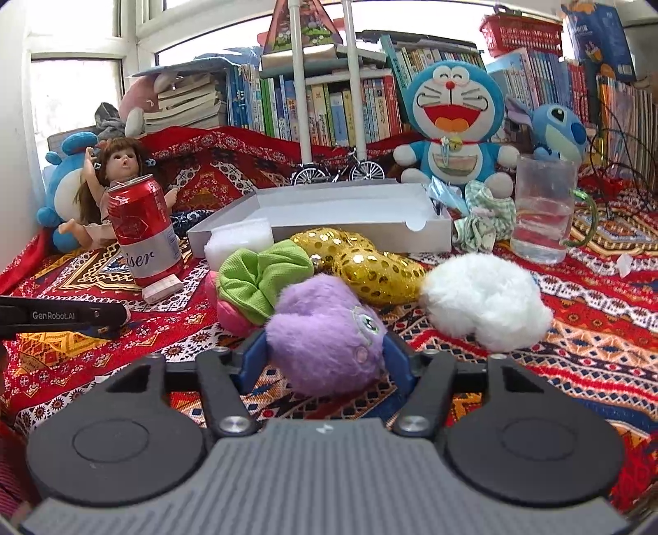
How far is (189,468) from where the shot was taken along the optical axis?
0.132 ft

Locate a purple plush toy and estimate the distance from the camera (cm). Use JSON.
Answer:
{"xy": [325, 329], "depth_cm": 15.3}

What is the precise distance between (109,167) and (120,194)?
310 millimetres

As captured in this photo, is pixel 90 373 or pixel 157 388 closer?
pixel 157 388

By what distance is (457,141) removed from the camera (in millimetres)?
438

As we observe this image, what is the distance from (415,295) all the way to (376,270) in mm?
38

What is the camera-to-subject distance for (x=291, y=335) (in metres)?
0.151

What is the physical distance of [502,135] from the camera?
53.0 centimetres

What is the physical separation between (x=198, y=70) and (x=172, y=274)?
47.5 cm

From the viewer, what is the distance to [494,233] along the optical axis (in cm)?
27.6

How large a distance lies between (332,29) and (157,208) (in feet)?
1.884

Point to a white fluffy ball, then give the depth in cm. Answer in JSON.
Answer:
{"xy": [485, 301], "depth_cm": 16.8}

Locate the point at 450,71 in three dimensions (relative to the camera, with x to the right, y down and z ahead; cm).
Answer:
(20.2, -30.9, 39.7)

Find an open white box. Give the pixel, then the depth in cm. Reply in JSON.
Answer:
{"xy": [349, 206], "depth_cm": 47.8}

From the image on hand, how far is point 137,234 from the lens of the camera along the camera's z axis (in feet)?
0.886

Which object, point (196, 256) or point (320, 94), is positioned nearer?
point (196, 256)

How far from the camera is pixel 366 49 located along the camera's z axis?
1.831ft

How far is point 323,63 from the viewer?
53.6cm

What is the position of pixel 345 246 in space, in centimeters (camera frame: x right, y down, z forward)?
(1.6, -1.2, 24.1)

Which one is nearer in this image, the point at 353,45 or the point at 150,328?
the point at 150,328

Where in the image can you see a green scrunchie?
[255, 276]
